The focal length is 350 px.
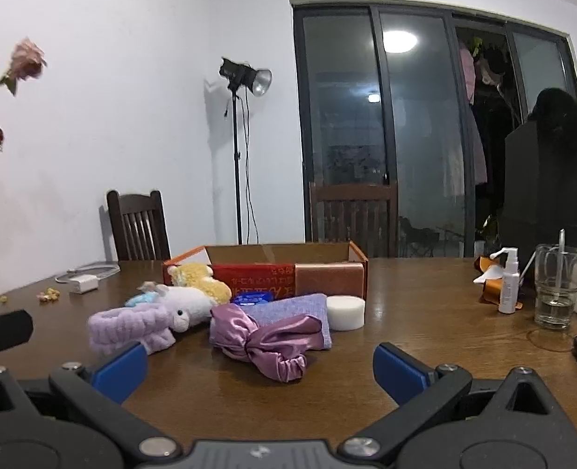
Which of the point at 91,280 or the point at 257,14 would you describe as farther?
the point at 257,14

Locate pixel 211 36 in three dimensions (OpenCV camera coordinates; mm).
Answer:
(-521, -1437, 2159)

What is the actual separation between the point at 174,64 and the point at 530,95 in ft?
8.093

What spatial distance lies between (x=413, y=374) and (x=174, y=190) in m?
1.729

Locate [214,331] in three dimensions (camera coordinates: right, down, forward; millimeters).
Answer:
(-81, 107, 367)

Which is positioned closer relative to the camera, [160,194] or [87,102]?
[87,102]

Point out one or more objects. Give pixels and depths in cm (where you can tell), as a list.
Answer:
- purple satin bow scrunchie (261, 337): 31.5 cm
- white round sponge (346, 312): 42.5 cm
- yellow plush (200, 281): 46.0 cm
- lilac cloth (289, 307)
- glass (557, 286)
- lilac fluffy headband (130, 328): 33.3 cm

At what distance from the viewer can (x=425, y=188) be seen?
2.264m

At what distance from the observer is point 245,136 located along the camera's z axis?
85.83 inches

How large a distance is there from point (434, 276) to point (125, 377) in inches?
27.00

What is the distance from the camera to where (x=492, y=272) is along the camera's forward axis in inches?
25.89

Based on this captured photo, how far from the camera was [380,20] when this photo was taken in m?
2.106

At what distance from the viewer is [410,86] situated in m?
2.177

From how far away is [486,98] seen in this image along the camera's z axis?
266.7 centimetres

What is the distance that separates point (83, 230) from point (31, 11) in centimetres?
73.2

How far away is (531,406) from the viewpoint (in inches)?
2.55

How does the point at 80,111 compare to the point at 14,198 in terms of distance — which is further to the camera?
the point at 80,111

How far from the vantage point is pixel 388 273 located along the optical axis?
2.408ft
